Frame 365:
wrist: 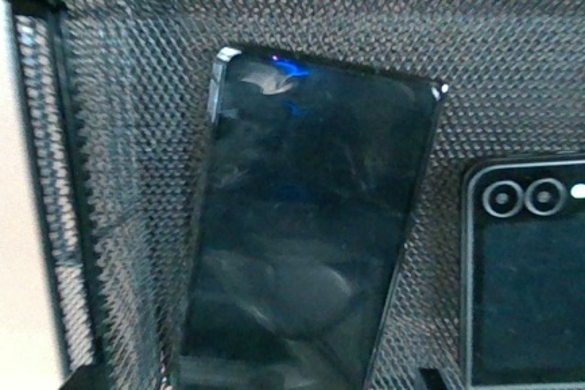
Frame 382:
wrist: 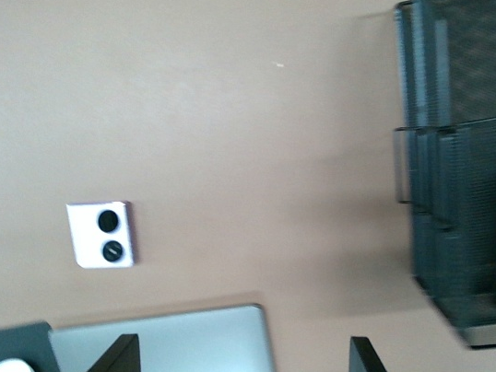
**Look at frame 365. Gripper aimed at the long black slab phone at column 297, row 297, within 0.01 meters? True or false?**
False

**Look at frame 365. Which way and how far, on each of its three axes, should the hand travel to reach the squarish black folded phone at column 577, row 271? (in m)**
Right by 0.102 meters, up by 0.032 meters, forward by 0.010 meters

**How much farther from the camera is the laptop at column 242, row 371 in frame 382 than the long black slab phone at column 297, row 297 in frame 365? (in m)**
0.318 meters

